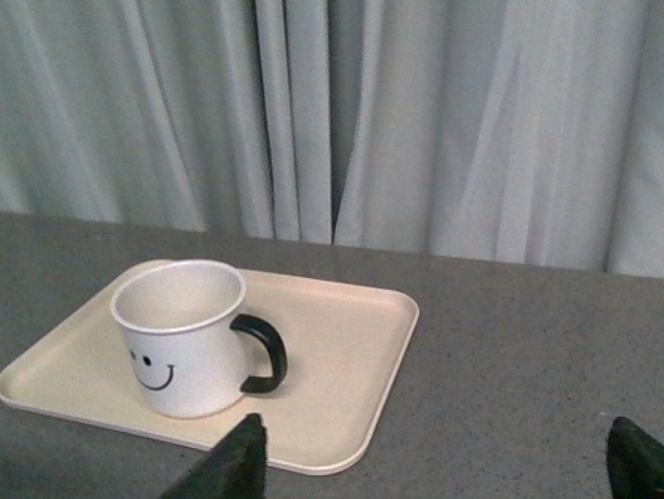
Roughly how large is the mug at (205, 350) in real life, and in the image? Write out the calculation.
Actual span ≈ 11.8 cm
Endpoints: (172, 263), (227, 406)
Apparent span = sqrt((227 - 172)^2 + (406 - 263)^2) = 153 px
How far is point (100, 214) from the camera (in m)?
0.738
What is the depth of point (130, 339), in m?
0.397
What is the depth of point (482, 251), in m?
0.639
